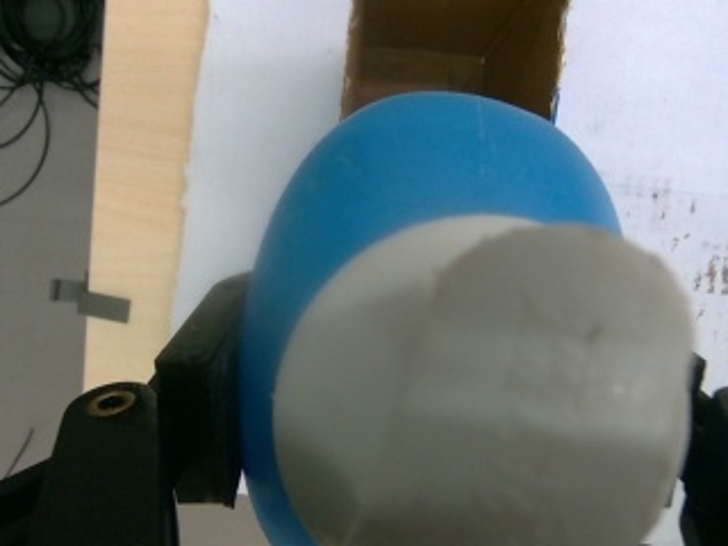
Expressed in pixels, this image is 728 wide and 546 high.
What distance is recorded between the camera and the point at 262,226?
1.313ft

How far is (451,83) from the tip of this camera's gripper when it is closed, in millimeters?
306

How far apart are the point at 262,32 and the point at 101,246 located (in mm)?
224

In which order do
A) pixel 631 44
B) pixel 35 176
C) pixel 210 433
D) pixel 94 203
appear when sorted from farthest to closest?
pixel 35 176
pixel 94 203
pixel 631 44
pixel 210 433

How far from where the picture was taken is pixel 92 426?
0.212 feet

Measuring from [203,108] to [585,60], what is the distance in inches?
11.86

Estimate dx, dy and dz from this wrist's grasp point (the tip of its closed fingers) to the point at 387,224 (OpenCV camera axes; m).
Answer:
(-0.004, -0.014, -0.045)

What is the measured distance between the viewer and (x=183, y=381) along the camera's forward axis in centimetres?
7.1

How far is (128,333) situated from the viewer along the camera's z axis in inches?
16.79

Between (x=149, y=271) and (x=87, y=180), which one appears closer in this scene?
(x=149, y=271)

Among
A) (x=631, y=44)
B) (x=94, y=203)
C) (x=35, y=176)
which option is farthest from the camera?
(x=35, y=176)

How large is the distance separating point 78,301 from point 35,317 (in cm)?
84.3

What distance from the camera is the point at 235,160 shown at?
39.5 centimetres

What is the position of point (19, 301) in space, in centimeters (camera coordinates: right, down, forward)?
(-78.1, 6.4, 109.7)

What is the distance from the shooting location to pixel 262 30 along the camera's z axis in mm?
386

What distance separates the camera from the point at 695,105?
1.266 feet

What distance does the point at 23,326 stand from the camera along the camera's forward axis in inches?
43.39

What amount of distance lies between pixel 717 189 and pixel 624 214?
0.075 m

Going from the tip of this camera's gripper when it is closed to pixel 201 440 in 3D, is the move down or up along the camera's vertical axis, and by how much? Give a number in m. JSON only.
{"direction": "down", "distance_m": 0.017}

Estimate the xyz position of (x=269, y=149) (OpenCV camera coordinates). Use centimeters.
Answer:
(-7.6, -9.9, 39.3)

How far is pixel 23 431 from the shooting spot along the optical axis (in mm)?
1122

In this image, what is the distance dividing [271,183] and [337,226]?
33.9 cm

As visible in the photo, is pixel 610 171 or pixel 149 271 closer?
pixel 610 171

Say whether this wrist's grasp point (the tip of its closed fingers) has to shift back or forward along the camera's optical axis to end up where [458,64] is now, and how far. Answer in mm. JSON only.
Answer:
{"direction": "forward", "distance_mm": 256}

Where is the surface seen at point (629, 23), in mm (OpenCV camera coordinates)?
(203, -191, 379)

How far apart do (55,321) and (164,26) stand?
937 millimetres

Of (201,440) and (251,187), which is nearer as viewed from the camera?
(201,440)
